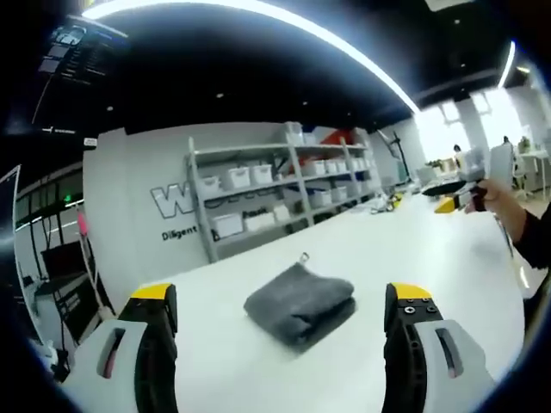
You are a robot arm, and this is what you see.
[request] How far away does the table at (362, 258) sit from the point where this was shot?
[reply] 0.53 meters from the camera.
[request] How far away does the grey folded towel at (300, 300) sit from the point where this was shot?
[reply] 0.30 meters from the camera.
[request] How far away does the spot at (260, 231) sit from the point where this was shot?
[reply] 2.43 meters from the camera.
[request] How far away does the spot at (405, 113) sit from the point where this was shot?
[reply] 4.14 meters from the camera.
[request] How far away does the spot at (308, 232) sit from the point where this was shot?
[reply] 1.16 meters from the camera.
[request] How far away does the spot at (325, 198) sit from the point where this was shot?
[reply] 3.20 meters from the camera.
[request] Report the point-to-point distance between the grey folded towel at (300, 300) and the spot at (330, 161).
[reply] My estimate is 3.33 meters.
